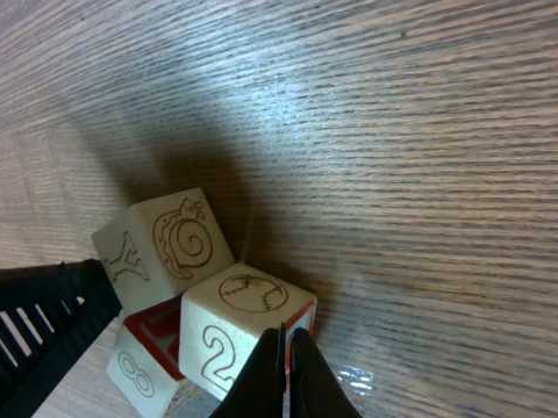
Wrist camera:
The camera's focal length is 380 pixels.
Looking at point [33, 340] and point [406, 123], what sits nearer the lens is point [406, 123].
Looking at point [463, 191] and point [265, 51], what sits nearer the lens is point [463, 191].
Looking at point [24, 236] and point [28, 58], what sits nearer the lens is point [28, 58].
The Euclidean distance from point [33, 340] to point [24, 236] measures 0.128 m.
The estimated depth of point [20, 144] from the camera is 0.200 m.
